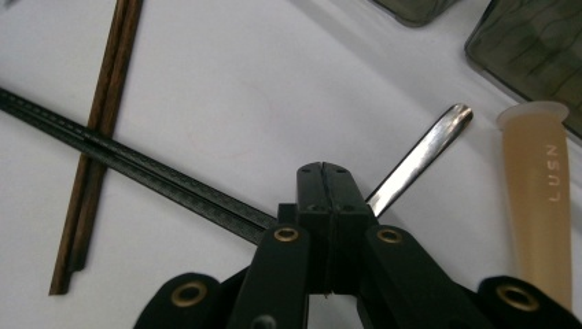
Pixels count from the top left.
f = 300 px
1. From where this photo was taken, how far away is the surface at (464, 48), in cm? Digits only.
13.5
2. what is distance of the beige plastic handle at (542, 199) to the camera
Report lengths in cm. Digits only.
9.6
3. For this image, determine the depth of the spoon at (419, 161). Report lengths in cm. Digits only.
11.7
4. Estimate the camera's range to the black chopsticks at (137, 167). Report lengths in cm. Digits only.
12.5
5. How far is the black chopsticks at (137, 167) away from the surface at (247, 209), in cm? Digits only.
5.1
